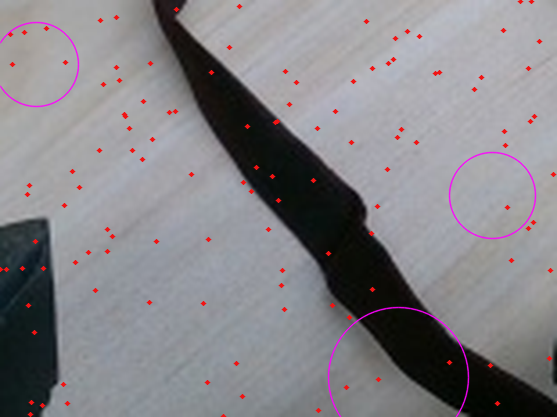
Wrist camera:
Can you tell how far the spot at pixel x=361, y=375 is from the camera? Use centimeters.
13.8

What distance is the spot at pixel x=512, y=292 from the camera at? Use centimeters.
14.5

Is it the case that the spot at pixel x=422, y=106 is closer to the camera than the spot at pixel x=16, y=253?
nope

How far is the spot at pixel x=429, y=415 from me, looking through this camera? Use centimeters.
13.5

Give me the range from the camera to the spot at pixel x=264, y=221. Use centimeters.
15.3

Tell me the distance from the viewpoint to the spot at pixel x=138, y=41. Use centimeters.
17.4

